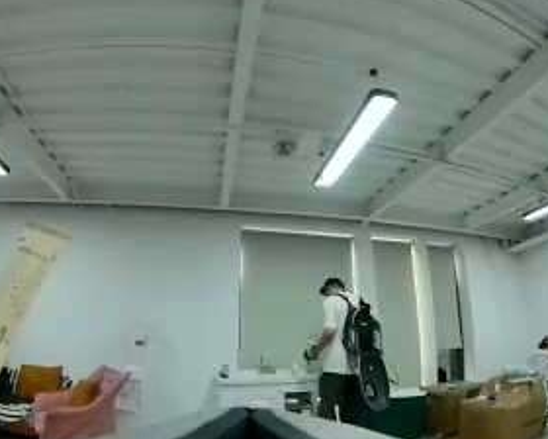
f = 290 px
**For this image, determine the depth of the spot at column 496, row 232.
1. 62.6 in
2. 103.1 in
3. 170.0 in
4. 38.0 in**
3

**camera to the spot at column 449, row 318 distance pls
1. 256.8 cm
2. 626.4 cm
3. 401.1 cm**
3

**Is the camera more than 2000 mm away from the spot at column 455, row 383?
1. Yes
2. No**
1

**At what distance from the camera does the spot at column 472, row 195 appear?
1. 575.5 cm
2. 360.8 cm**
2

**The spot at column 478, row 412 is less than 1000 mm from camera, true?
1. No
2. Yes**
1

